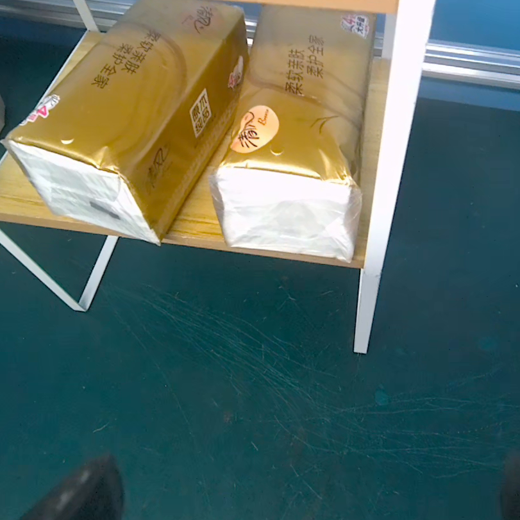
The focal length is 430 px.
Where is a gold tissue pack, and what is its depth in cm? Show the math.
Location: (286, 191)
Opposite edges: (233, 123), (359, 138)
Size in pixels = √((359 − 233)² + (138 − 123)²) = 127 px
Real size ≈ 7.2 cm
Distance from the camera = focal length × real size / size in pixels = 430 × 7.2 / 127 = 24.4 cm
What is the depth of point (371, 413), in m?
0.39
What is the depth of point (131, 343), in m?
0.43
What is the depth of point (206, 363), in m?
0.42
